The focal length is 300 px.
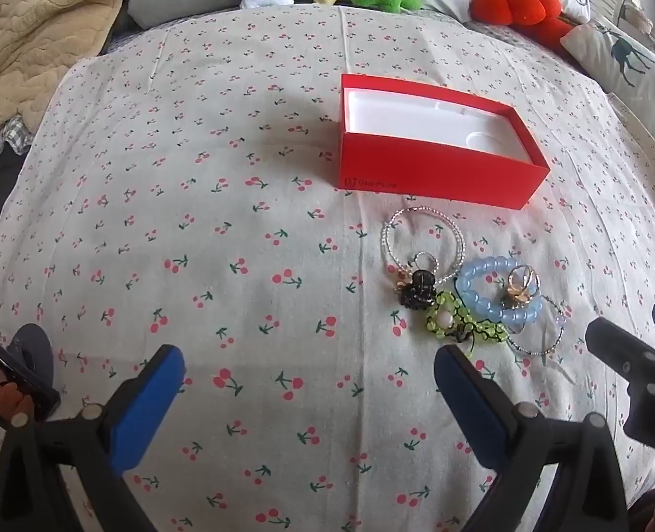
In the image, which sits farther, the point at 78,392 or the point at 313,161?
the point at 313,161

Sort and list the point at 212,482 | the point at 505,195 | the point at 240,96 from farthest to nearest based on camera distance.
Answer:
the point at 240,96
the point at 505,195
the point at 212,482

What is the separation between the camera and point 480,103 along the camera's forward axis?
0.230 metres

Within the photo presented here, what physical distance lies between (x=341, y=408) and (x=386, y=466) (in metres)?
0.043

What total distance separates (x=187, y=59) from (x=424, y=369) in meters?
0.488

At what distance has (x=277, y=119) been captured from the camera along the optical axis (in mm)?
266

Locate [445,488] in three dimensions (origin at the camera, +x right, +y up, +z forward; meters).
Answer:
(0.070, -0.126, 0.125)

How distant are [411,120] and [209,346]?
234 mm

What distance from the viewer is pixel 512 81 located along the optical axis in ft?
1.138

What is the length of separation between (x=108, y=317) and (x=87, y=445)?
16.2 cm

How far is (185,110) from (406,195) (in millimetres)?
260

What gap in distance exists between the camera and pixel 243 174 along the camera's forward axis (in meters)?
0.229

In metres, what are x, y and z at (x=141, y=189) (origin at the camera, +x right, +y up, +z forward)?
(-0.165, 0.069, 0.222)

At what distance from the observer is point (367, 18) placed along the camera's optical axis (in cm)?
35.5

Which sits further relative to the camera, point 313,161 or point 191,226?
point 313,161

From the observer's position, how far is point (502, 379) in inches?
6.24

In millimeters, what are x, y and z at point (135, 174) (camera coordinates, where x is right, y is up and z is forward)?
(-182, 88, 231)

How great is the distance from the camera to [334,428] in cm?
14.4

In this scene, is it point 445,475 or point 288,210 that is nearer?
point 445,475

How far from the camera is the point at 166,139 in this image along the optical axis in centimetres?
25.6

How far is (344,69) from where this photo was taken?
0.321m

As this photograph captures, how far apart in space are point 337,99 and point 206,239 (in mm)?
205

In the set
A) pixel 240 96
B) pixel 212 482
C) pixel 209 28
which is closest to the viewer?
pixel 212 482
